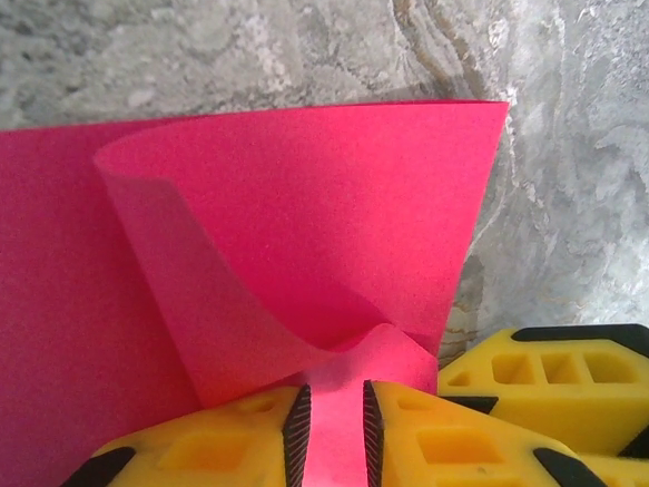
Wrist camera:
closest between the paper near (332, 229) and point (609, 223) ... the paper near (332, 229)
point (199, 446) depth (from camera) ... 6.8 cm
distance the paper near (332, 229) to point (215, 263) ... 2.1 cm
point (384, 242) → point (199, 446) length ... 4.7 cm
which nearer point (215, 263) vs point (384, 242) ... point (215, 263)
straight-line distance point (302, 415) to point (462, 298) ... 5.9 cm
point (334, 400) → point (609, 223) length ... 13.8 cm
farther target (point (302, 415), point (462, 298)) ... point (462, 298)
